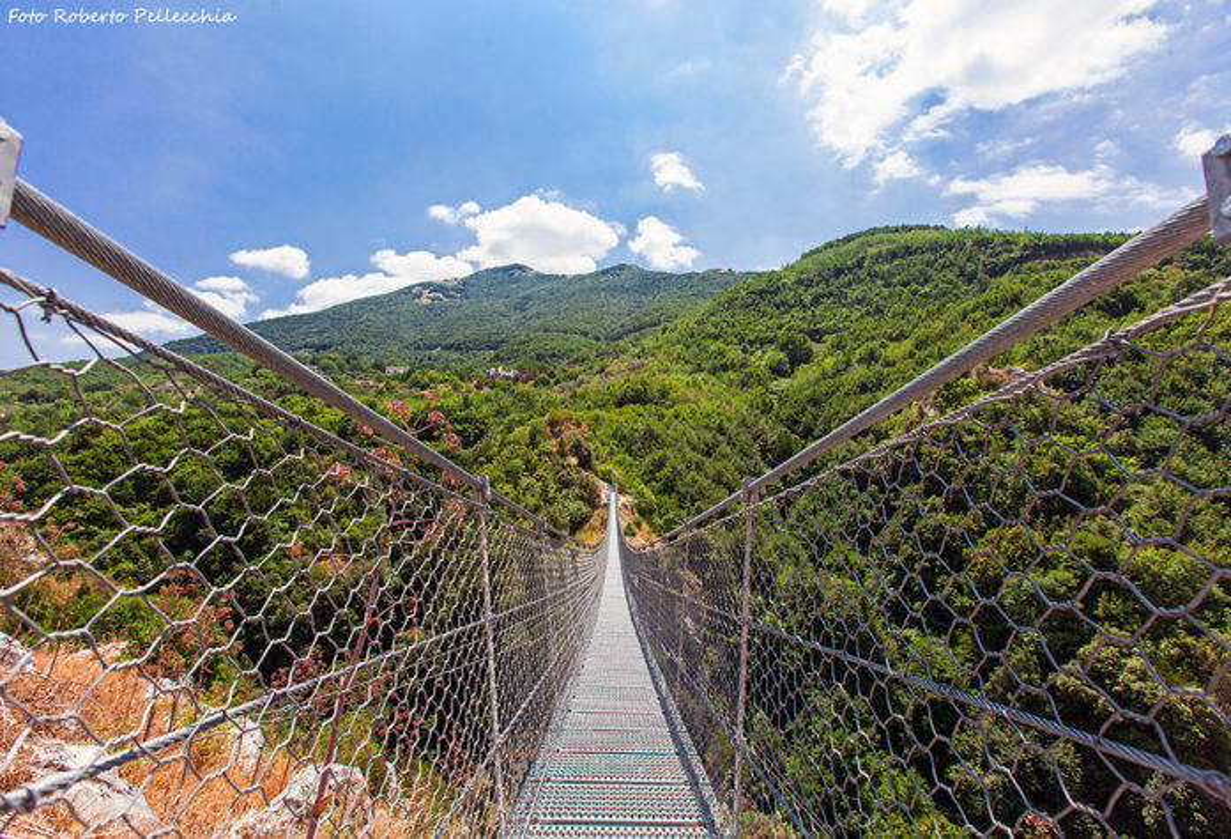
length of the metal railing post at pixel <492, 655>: 1.20 m.
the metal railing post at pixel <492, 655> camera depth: 2.23 m.
